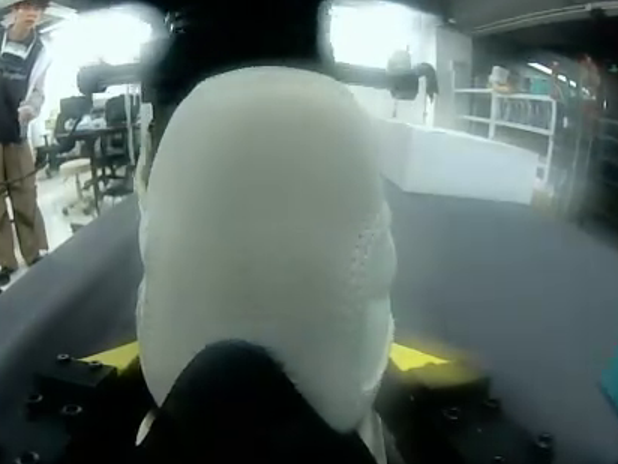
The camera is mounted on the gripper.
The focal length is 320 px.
In the real scene, the point at 402,280 and the point at 408,201 are separated by 22.2 centimeters, point to point.
Comparing the point at 182,250 with the point at 402,280, the object at greater depth is the point at 402,280.
The depth of the point at 408,201 is 42.6 centimeters.
The depth at the point at 353,388 is 7.0 centimeters.
When the point at 225,338 and the point at 423,180 are compared by camera distance, the farther is the point at 423,180.
The Euclidean distance from the point at 423,180 to the point at 225,338 measures 46.4 centimeters.
From the look of it, the point at 489,59 is 400.5 centimeters from the camera.
